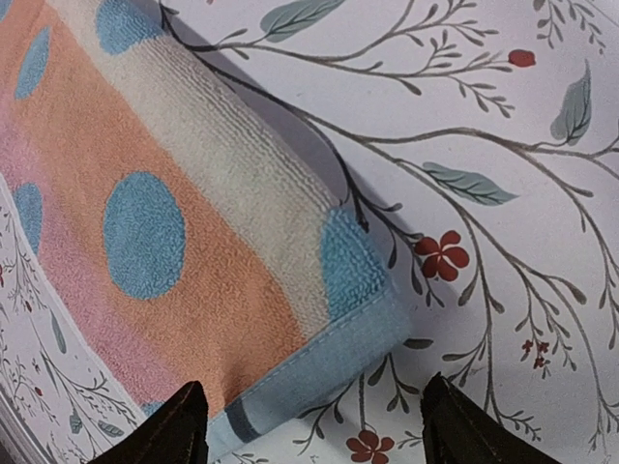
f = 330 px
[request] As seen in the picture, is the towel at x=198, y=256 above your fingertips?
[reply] yes
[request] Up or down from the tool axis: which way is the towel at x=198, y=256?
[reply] up
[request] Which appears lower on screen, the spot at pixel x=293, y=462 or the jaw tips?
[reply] the spot at pixel x=293, y=462
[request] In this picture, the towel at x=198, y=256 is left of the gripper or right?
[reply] left
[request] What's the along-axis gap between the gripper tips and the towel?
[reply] 0.026 m
